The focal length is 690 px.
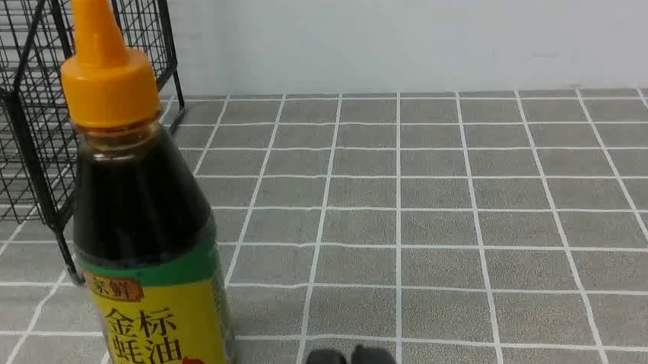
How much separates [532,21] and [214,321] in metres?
0.39

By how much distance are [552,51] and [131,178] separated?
42.3 cm

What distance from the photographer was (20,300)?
1.259ft

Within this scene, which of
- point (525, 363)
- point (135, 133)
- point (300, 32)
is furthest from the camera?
point (300, 32)

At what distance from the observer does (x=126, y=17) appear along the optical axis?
55.0cm

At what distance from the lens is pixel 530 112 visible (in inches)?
21.96

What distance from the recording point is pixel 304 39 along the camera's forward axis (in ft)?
1.92

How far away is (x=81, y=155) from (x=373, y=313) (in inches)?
6.82

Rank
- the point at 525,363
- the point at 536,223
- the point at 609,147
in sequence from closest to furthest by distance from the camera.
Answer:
the point at 525,363 < the point at 536,223 < the point at 609,147

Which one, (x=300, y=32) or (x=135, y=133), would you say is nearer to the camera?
(x=135, y=133)

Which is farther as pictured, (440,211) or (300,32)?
(300,32)

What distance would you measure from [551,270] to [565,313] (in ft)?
0.12

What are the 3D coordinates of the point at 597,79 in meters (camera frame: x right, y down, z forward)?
(0.228, -0.085, 0.583)

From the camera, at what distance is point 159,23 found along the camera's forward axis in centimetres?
56.2

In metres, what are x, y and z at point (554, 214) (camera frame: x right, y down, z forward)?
(0.144, 0.021, 0.430)

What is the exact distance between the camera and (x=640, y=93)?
1.880 ft

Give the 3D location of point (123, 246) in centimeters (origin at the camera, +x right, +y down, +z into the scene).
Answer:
(-7.6, 2.4, 26.0)

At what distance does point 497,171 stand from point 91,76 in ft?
1.04

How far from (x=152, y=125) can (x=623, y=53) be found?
17.52 inches

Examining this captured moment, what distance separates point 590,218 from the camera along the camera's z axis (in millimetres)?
425

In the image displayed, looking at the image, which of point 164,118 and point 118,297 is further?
point 164,118

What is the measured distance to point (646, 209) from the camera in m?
0.43

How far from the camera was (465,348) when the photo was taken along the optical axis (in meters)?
0.33
